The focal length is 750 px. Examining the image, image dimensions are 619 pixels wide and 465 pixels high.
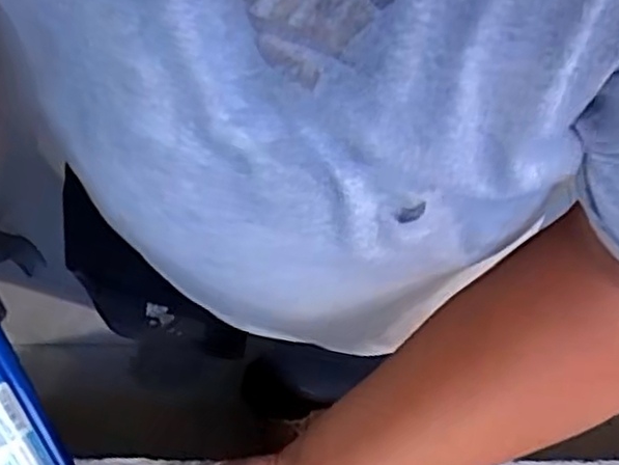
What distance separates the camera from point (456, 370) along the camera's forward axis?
1.392 ft

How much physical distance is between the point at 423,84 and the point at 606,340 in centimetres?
18.4

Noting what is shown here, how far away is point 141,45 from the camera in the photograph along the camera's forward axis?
0.351 metres

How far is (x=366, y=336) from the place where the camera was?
58.3 centimetres

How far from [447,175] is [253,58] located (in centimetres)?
10.2

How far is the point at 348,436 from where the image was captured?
441 mm

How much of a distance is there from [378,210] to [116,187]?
15.4cm

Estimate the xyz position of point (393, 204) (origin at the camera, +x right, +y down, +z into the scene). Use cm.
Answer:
(4.1, -1.3, 39.3)

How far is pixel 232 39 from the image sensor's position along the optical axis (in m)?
0.339

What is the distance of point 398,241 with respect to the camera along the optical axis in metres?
0.419

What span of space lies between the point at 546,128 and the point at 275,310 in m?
0.262

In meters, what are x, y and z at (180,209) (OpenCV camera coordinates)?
(-0.075, -0.012, 0.424)

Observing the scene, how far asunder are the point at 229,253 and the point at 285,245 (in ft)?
0.131

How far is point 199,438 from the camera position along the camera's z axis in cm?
136.2

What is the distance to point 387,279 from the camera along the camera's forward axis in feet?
1.458

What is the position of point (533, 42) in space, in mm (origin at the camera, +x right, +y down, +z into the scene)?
(72, -61, 262)

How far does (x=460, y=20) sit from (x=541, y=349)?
0.666 ft

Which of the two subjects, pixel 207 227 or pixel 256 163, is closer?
pixel 256 163

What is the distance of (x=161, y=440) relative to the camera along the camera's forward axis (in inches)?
53.80
